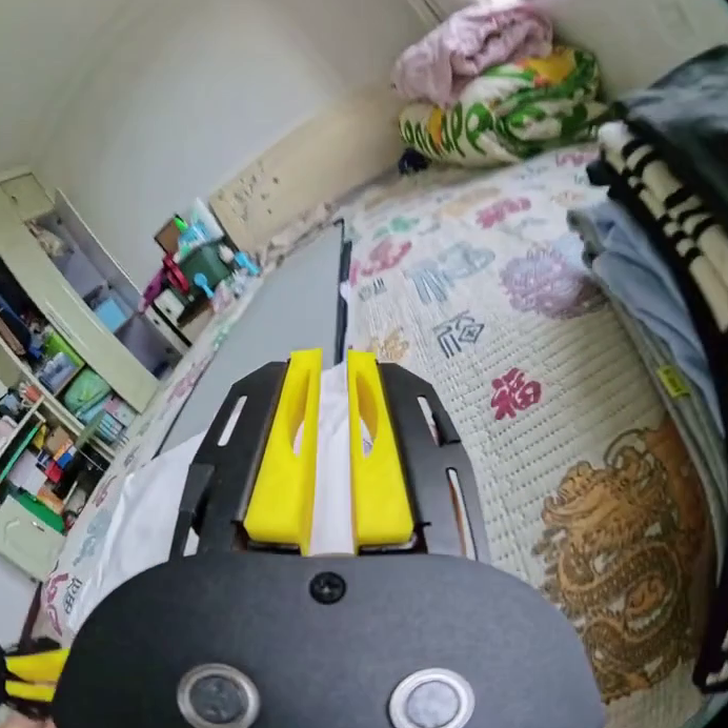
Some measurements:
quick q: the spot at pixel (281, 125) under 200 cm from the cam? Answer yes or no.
No.
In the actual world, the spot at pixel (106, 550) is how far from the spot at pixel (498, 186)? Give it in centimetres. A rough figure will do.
About 264 cm.
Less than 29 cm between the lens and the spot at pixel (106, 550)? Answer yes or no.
No.
